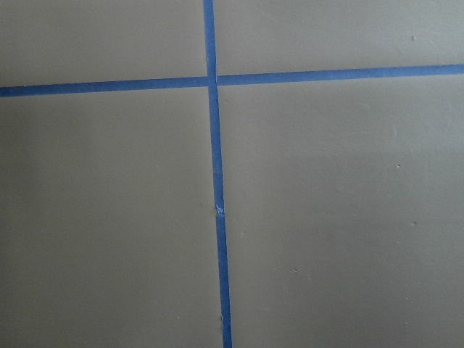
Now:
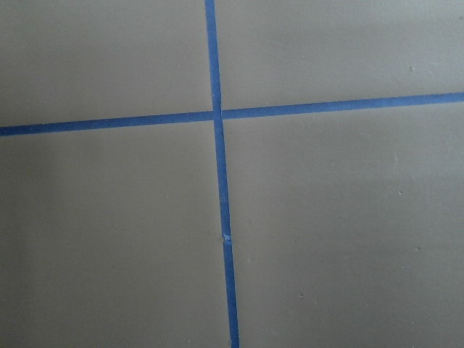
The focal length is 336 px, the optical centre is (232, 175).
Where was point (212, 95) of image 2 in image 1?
[207, 59]
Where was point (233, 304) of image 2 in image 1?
[225, 279]
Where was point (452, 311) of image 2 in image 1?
[446, 287]
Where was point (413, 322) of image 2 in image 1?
[407, 298]
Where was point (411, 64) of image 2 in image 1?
[413, 33]
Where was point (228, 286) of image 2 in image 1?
[220, 260]
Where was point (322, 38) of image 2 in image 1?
[323, 3]
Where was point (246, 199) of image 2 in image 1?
[240, 170]
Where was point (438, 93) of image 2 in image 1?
[439, 64]
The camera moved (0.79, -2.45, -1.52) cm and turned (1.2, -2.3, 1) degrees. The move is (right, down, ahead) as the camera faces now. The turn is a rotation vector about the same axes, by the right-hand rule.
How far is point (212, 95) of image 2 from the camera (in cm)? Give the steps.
Same point in image 1: (207, 59)
Lens distortion: small
Without the rotation = (207, 59) rotated by (-1.2, 2.3, -1) degrees = (219, 67)
Shift in y = 67 − 95 = -28 px
Pixels from centre = 67 − 175 = -108 px
Depth = (focal length × move down − pixels from centre × move ahead) ÷ shift = (336 × (-2.45) − (-108) × (-1.52)) ÷ (-28) = (-823.2 − 164.16) ÷ (-28) = -987.36 ÷ (-28) = 35.3 cm
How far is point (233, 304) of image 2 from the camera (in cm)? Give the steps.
Same point in image 1: (225, 279)
Lens distortion: small
Without the rotation = (225, 279) rotated by (-1.2, 2.3, -1) degrees = (240, 287)
Shift in y = 287 − 304 = -17 px
Pixels from centre = 287 − 175 = 112 px
Depth = (focal length × move down − pixels from centre × move ahead) ÷ shift = (336 × (-2.45) − 112 × (-1.52)) ÷ (-17) = (-823.2 − (-170.24)) ÷ (-17) = -652.96 ÷ (-17) = 38.4 cm
